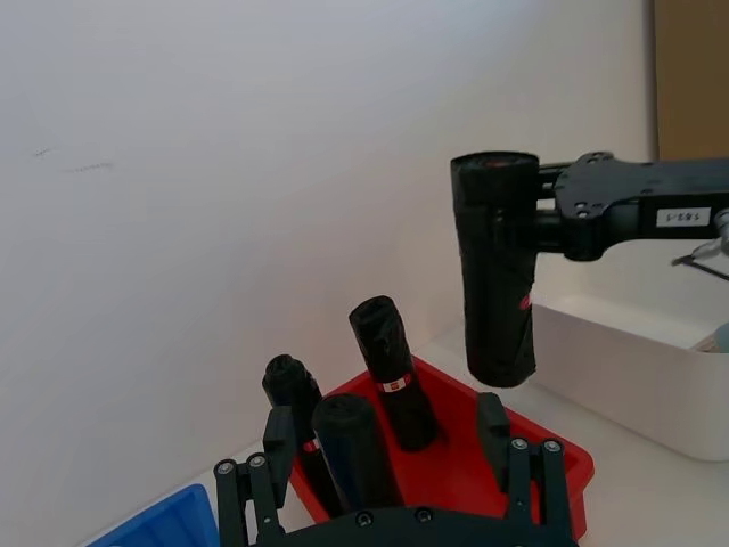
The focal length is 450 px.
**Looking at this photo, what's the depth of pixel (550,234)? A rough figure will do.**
235mm

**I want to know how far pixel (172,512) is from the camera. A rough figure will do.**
376mm

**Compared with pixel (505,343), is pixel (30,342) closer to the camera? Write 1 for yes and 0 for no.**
0

